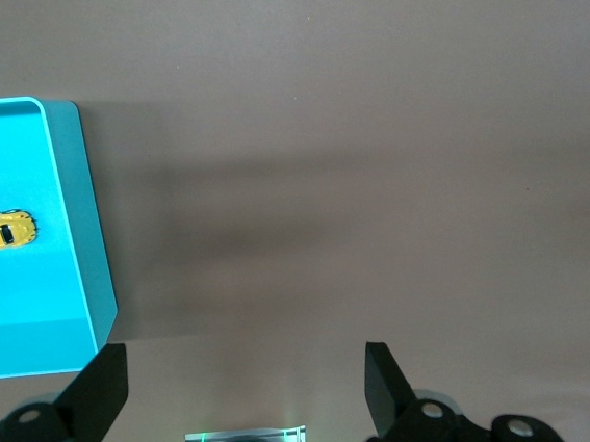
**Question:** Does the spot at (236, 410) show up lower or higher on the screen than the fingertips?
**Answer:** Lower.

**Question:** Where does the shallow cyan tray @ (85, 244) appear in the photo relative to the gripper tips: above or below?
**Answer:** Above.

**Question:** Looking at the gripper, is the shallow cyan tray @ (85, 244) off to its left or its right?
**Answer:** Left.

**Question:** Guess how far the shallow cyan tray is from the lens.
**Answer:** Around 465 mm.

